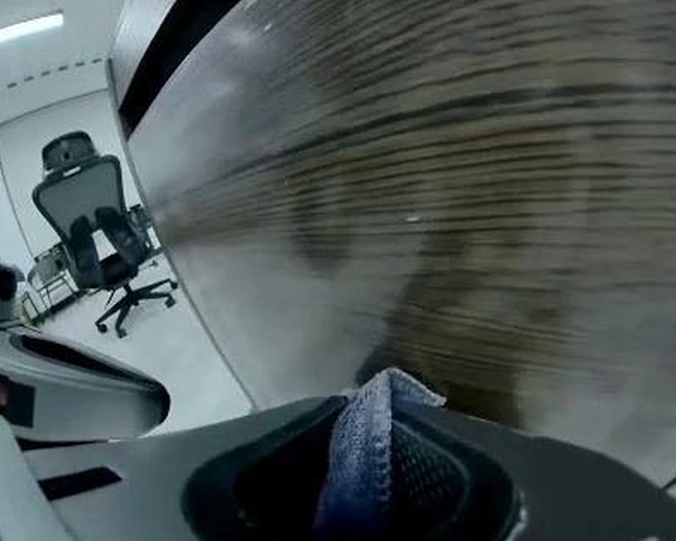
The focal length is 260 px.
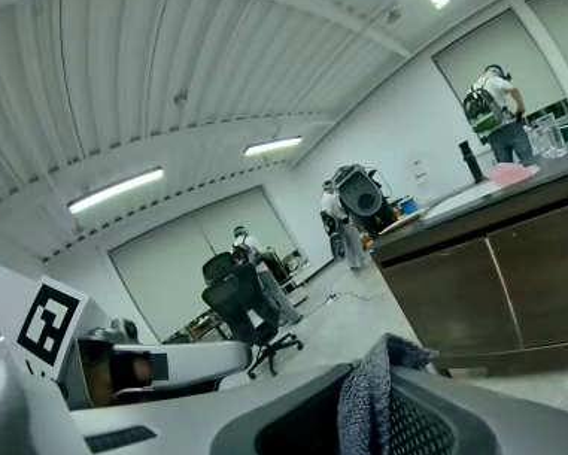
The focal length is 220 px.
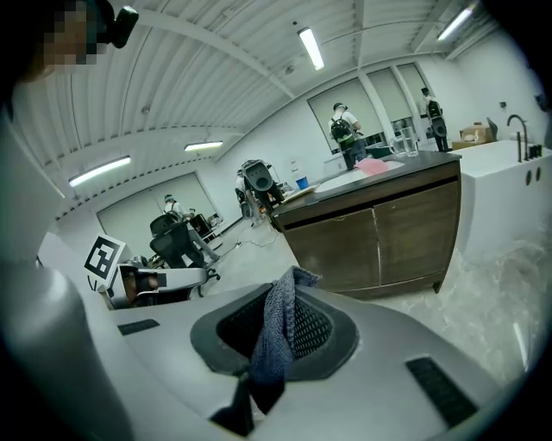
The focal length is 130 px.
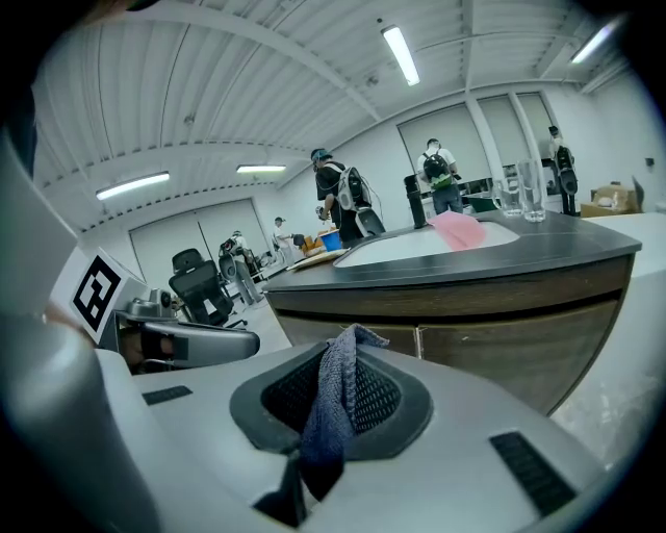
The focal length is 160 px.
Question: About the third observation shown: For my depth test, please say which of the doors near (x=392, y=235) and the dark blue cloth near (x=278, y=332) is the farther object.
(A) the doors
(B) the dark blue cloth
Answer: A

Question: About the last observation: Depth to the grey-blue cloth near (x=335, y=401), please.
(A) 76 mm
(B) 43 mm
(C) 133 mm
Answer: A

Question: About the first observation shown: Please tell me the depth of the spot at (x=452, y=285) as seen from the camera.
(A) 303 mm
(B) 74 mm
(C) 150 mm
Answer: B

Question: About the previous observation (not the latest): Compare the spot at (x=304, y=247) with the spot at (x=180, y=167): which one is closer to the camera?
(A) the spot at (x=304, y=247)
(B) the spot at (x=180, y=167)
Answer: A

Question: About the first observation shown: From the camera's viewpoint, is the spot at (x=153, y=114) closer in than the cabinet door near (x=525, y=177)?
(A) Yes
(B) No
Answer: B

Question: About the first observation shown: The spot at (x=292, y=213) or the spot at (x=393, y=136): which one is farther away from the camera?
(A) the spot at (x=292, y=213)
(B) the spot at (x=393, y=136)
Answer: A

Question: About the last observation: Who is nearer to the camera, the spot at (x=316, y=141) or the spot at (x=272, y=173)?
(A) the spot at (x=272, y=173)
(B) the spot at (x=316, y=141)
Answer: B

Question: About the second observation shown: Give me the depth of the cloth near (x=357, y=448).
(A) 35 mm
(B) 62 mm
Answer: B

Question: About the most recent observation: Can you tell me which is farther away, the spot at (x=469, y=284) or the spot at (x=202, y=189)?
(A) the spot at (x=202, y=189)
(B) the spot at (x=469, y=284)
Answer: A

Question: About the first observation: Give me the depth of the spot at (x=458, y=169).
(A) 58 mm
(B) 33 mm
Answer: A

